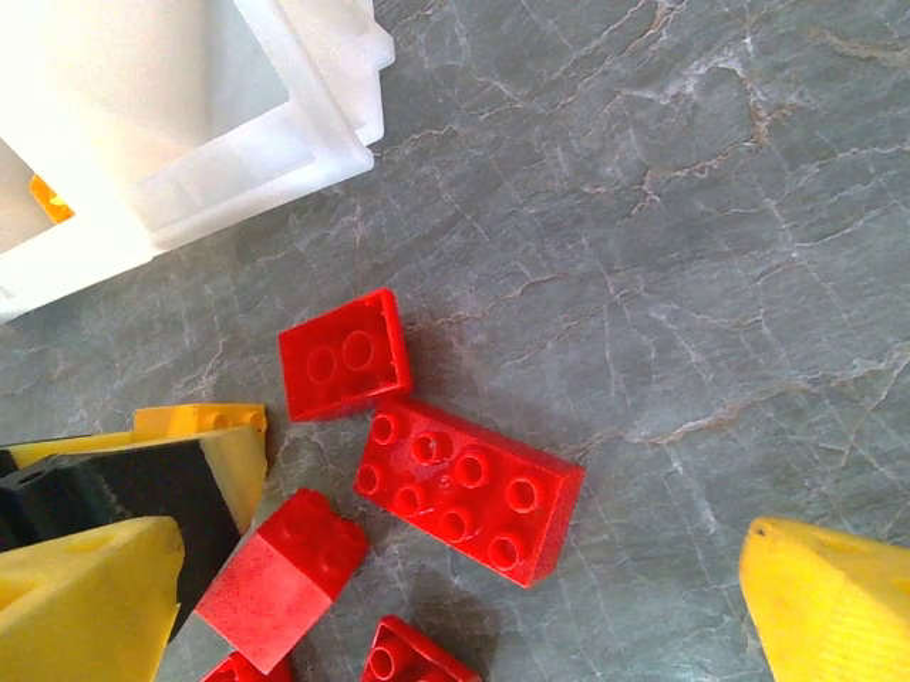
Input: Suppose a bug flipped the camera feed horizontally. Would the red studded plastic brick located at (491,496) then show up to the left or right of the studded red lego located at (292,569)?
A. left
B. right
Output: A. left
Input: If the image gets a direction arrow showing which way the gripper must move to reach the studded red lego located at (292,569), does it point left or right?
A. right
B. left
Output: B. left
